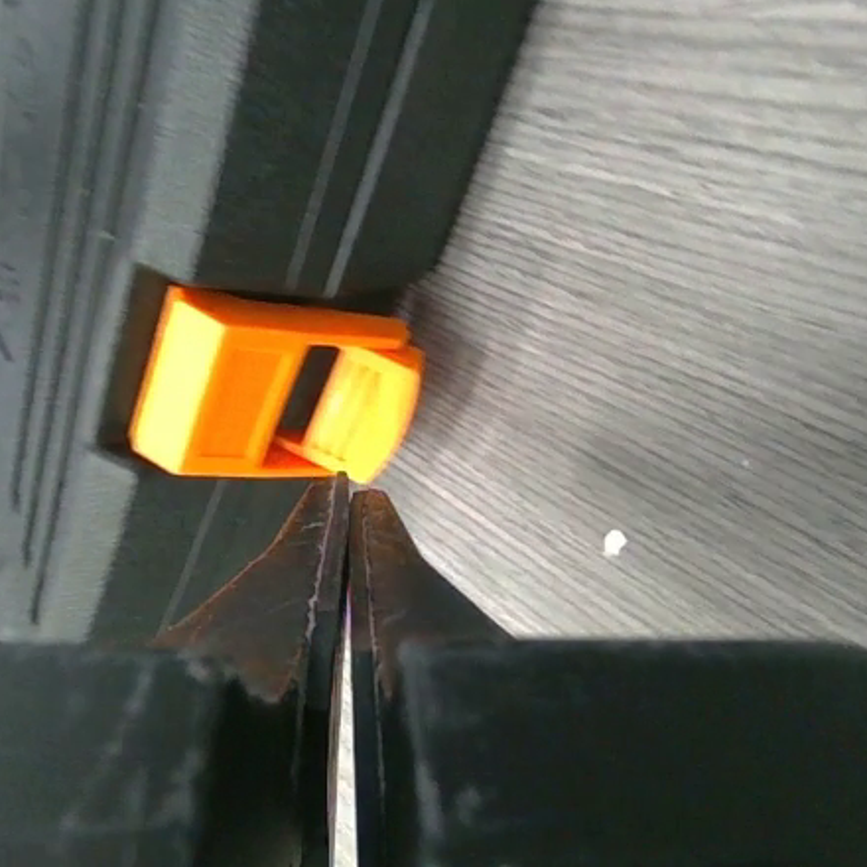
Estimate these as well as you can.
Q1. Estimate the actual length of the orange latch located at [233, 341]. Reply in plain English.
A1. 0.051 metres.

